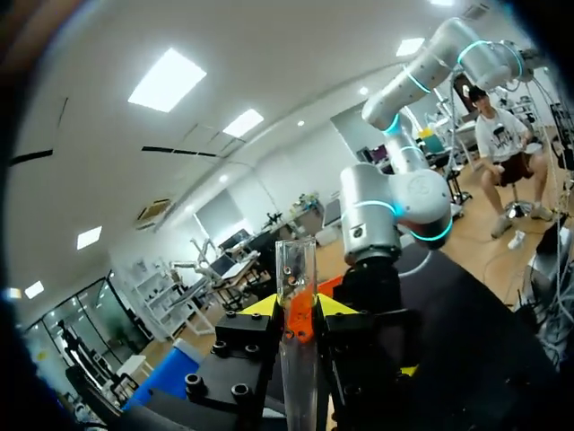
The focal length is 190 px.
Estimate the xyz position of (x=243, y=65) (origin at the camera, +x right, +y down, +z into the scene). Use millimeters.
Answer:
(-569, -1712, 1464)

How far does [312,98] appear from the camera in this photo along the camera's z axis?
314.5cm

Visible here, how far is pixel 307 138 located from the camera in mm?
4801

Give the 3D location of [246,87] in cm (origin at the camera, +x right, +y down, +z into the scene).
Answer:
(-63.0, -172.7, 188.5)

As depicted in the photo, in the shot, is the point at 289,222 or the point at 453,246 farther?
the point at 289,222

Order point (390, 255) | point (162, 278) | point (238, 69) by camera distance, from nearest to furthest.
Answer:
point (390, 255) → point (238, 69) → point (162, 278)

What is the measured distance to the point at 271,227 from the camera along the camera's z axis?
4.380m

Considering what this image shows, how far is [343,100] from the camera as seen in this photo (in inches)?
145.21

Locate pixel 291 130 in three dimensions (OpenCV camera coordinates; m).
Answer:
(-0.104, -2.260, 4.190)

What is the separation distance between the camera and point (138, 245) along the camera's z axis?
3593 mm

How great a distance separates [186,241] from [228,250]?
1397 millimetres

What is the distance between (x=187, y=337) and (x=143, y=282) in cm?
169.2

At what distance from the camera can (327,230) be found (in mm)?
3775

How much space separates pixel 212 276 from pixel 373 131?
5.192 metres

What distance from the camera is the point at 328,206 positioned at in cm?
277.8

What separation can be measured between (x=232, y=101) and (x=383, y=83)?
154.32 inches

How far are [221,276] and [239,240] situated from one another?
3.659 metres

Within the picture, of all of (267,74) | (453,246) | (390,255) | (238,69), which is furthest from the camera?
(267,74)

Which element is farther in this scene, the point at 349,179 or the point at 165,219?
the point at 165,219

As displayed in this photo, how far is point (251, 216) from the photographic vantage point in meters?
5.519

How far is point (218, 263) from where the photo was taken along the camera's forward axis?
2223 mm

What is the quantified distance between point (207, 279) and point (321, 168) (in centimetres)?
386.5

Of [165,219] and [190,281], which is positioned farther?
[190,281]
